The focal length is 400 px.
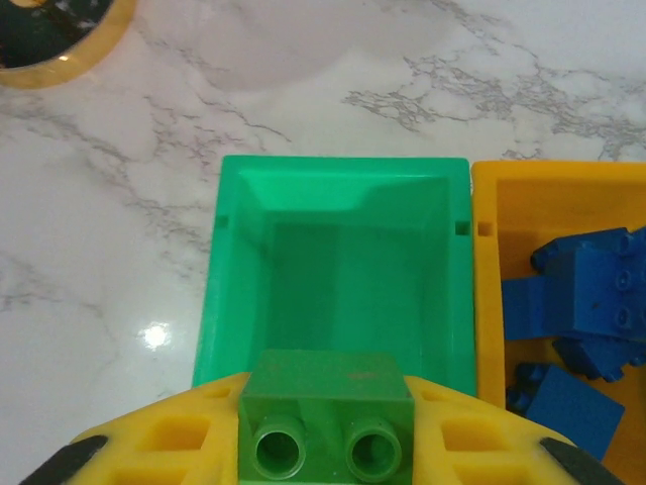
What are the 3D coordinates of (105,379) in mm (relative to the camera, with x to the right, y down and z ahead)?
(-141, 86, 255)

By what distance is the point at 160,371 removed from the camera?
253mm

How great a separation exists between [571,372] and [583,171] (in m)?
0.12

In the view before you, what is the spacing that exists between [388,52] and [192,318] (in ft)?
0.78

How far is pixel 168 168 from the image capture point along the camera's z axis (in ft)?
0.94

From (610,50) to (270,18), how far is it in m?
0.25

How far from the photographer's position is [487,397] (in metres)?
0.16

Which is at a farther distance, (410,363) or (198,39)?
(198,39)

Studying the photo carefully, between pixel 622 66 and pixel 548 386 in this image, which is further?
pixel 622 66

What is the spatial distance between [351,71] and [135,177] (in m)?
0.18

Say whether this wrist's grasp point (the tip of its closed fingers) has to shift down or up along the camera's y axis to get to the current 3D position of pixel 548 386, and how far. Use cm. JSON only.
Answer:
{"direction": "down", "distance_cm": 3.4}

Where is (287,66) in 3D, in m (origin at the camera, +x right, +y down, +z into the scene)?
(-0.027, -0.136, 0.299)

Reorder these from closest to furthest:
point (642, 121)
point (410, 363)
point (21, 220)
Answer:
point (410, 363)
point (642, 121)
point (21, 220)

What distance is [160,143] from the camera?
29.3cm

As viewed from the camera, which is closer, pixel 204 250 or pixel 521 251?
pixel 521 251

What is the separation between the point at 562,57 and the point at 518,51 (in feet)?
0.10

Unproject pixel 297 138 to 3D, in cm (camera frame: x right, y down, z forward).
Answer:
(-1.8, -7.6, 28.3)

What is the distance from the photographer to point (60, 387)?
0.841ft

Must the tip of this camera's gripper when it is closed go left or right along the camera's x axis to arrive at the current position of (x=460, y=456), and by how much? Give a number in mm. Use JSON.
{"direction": "right", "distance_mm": 20}

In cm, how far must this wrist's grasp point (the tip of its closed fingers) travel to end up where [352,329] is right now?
15.5

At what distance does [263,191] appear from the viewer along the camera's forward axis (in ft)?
0.69

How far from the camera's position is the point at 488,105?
276 mm

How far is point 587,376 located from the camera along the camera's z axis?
21.5 centimetres

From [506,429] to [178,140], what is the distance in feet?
0.94

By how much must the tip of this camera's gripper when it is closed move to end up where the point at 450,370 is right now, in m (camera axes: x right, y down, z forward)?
(0.053, 0.016, 0.072)

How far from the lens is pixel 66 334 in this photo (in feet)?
0.87

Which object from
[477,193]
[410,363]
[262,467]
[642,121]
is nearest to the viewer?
[262,467]
